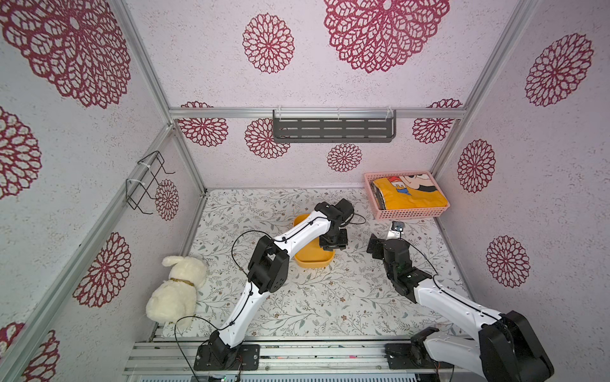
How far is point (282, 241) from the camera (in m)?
0.603
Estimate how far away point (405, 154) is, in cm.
114.7
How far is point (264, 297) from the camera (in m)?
0.635
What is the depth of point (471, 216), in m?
0.962
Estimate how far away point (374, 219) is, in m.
1.114
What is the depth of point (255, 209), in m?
1.155
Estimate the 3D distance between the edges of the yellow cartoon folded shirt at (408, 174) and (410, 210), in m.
0.221
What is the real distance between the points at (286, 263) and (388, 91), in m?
0.769
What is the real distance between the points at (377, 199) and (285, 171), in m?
0.483
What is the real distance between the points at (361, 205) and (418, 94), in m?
0.522
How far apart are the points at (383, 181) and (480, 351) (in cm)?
79.9
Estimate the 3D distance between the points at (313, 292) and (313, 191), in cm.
53.6
